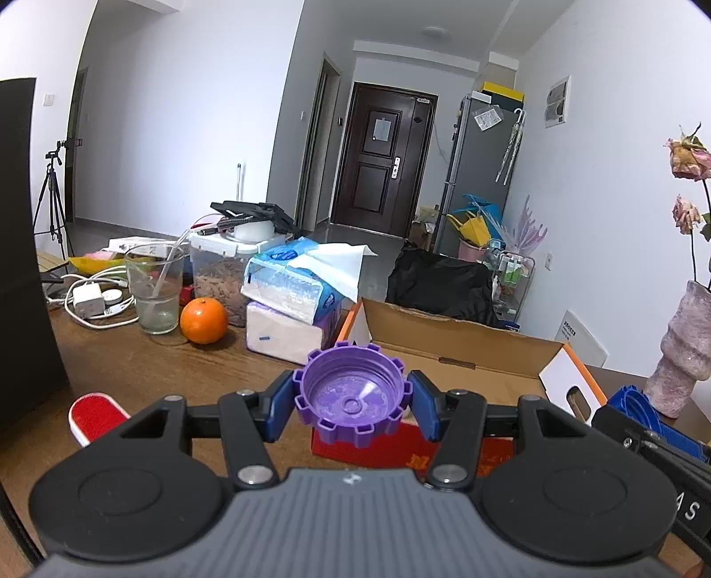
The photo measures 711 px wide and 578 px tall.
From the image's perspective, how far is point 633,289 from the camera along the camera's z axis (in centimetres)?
88.6

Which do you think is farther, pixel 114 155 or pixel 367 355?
pixel 114 155

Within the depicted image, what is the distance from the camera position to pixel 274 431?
0.343 ft

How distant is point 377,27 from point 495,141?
2.18 meters

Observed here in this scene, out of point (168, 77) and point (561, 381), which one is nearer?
point (561, 381)

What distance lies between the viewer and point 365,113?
13.816 ft

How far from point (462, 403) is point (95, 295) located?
0.52m

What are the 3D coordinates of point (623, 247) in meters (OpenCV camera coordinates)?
(1.059, -0.193, 0.978)

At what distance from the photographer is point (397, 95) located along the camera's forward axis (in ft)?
13.24

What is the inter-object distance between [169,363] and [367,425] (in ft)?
1.08

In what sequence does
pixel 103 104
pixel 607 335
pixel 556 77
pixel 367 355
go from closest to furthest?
pixel 367 355
pixel 607 335
pixel 556 77
pixel 103 104

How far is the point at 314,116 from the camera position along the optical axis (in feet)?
10.80

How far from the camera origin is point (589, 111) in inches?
49.39

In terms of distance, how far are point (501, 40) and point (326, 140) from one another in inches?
94.21

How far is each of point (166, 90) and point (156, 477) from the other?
3.49 m

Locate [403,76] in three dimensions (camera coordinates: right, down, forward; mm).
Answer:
(686, -3065, 3877)

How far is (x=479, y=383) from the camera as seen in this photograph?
1.440ft

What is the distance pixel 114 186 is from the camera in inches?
109.33

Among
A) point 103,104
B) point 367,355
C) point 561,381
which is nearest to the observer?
point 367,355

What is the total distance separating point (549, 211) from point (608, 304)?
37.31 inches

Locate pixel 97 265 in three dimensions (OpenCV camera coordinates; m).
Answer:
(-0.470, -0.057, 0.474)

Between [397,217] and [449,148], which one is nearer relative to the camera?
[449,148]

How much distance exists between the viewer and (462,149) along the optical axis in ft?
8.68
